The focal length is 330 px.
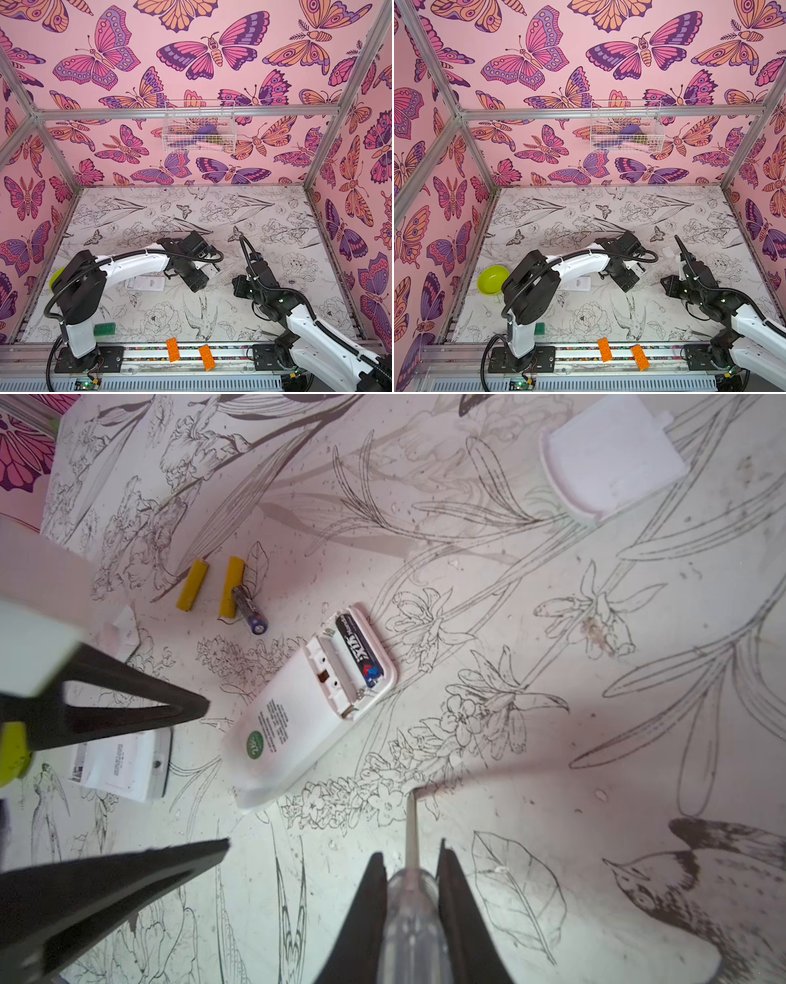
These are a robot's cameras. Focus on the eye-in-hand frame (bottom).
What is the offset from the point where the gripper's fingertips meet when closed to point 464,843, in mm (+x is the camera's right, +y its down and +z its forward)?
(28, 17, 55)

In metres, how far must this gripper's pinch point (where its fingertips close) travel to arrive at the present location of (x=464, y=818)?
0.06

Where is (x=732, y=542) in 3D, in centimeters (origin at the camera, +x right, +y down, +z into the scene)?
(12.2, -4.9, 11.1)

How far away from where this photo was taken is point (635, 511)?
128 mm

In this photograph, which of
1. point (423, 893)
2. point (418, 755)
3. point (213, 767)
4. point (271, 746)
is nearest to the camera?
point (423, 893)

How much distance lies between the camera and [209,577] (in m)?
0.29

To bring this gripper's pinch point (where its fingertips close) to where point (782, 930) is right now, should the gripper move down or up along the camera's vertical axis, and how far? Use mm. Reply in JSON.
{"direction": "down", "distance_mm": 21}

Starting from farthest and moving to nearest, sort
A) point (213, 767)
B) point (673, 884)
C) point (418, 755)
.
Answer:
point (213, 767)
point (418, 755)
point (673, 884)

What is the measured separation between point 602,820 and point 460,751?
61mm

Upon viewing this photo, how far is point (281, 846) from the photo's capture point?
0.21m

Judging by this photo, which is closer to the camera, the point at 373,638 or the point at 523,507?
the point at 523,507

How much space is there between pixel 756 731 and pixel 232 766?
0.25 meters

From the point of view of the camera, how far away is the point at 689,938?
0.11m

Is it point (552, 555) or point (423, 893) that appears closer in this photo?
point (423, 893)

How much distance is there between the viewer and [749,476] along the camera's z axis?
0.11m

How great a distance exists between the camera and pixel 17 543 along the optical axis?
0.09 m

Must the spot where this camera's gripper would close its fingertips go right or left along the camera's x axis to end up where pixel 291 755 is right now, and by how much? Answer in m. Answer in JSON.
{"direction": "left", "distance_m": 0.059}

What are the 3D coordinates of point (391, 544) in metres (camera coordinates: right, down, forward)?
(0.000, -0.078, 0.190)

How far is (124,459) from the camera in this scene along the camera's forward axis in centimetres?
42.0

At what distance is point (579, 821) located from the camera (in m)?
0.13

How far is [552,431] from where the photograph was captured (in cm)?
14.8

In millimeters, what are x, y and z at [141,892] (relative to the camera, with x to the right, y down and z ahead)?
(-102, 77, 144)

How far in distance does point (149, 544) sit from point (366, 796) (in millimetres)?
348

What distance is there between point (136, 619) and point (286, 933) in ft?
1.03

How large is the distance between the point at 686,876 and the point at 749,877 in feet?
0.05

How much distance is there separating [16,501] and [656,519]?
907 millimetres

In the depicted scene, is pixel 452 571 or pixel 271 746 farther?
pixel 271 746
